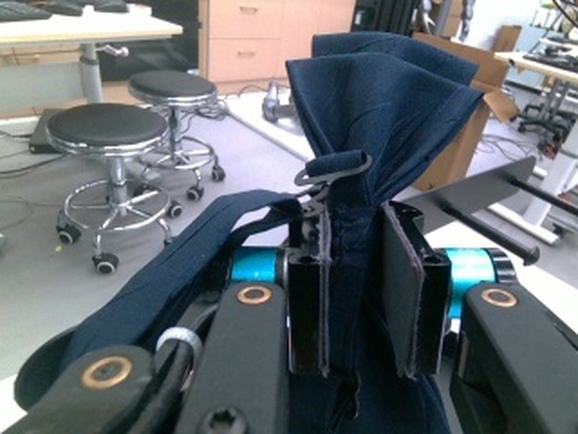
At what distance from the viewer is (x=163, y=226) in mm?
1376

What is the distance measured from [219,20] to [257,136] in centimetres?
82.5

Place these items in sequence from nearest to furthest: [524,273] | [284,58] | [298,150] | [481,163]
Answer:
[524,273], [298,150], [481,163], [284,58]

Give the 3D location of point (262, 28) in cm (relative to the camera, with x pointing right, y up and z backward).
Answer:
(-17.5, 129.6, -270.0)

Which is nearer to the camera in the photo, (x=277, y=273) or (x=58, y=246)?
(x=277, y=273)

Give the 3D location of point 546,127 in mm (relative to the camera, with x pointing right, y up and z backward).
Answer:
(2112, 735, -3066)

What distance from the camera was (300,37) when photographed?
2938 mm

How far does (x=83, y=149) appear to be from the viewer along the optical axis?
3.437ft

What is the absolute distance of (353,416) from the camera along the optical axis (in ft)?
0.279

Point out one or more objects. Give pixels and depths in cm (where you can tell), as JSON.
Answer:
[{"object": "bar", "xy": [481, 192], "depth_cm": 18.9}, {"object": "strap", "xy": [194, 254]}]

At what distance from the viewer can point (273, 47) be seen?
283.9 centimetres

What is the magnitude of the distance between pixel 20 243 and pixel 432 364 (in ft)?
4.881

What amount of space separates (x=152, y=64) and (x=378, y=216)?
102.68 inches

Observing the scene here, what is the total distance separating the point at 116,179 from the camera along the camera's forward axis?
129.5 centimetres

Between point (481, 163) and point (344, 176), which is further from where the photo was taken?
point (481, 163)

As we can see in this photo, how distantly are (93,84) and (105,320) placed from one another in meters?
1.752

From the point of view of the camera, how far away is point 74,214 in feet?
4.593

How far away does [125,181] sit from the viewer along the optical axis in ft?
4.380
